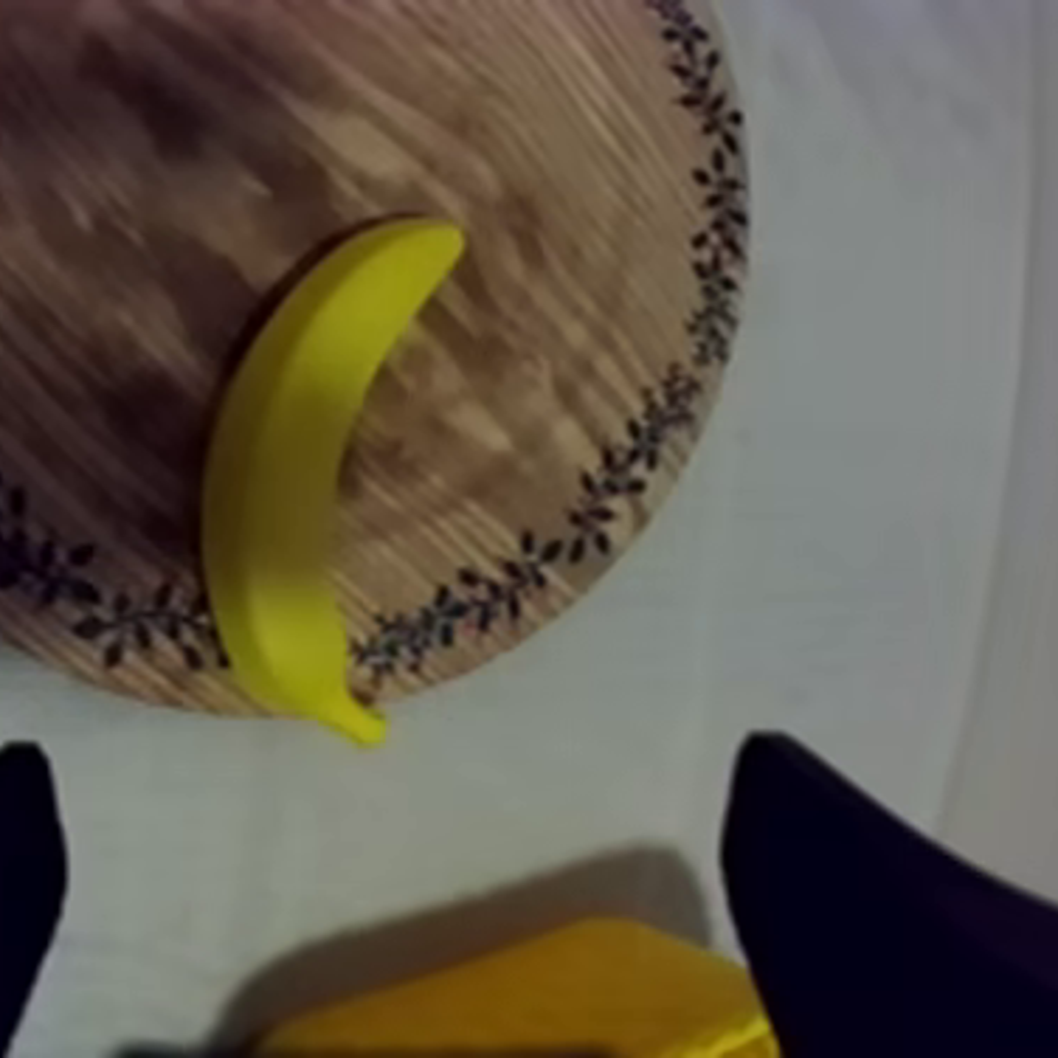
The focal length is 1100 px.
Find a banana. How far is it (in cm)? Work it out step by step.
Pixel: (294, 479)
Edges: (275, 713), (355, 230)
Span in the image = √((355 − 275)² + (713 − 230)²) = 490 px
True span ≈ 12.9 cm
Distance from the camera = focal length × true span / span in the image = 1100 × 12.9 / 490 = 29.0 cm
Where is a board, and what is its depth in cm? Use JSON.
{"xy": [26, 254], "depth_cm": 25.5}
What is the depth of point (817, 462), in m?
0.405
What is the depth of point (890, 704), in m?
0.458
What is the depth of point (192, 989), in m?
0.316
